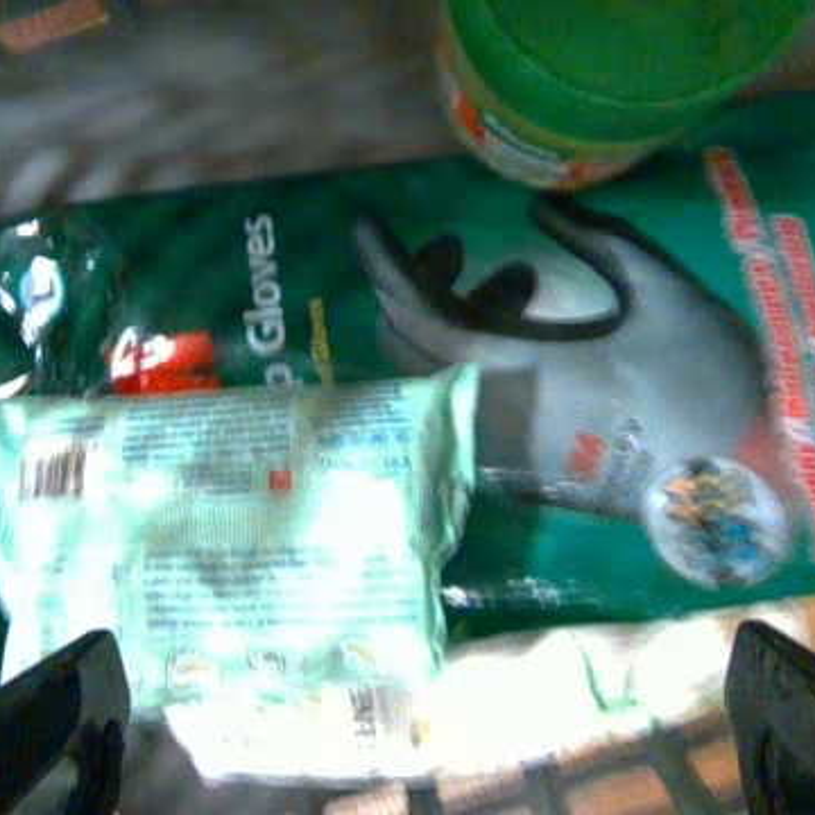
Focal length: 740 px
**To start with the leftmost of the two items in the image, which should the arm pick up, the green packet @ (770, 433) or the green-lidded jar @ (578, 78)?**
The green-lidded jar.

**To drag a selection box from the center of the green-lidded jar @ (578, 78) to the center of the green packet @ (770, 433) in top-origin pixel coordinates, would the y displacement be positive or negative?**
Positive.

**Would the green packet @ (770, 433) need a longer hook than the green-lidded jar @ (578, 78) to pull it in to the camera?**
Yes.

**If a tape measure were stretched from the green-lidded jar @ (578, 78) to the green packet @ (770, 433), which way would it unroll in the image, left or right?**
Right.

